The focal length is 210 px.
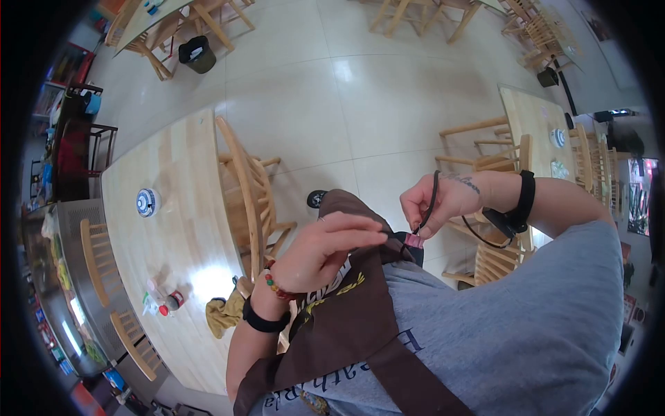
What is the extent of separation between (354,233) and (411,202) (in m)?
0.10

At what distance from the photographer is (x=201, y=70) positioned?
1.11 metres

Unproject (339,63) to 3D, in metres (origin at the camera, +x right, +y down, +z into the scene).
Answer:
(-0.006, -1.125, 1.280)

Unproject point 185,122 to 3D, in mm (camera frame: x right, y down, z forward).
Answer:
(-555, -336, 556)

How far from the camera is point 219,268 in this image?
634 millimetres

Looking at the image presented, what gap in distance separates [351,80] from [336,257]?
147.0 centimetres

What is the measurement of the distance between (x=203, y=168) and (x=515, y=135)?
127.6 centimetres

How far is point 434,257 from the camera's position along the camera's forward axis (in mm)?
1531

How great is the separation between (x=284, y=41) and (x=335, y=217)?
1.78m

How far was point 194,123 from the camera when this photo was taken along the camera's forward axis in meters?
0.56

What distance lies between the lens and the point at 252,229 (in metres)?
0.49

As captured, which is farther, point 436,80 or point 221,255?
point 436,80

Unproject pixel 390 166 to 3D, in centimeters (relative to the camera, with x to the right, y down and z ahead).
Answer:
(34.3, -33.9, 140.5)

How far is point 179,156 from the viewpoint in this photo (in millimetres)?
572

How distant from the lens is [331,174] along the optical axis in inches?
53.51

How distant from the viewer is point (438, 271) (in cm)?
153.7

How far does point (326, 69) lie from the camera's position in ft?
4.23

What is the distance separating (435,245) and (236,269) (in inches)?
54.97

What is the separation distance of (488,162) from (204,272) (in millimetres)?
1394
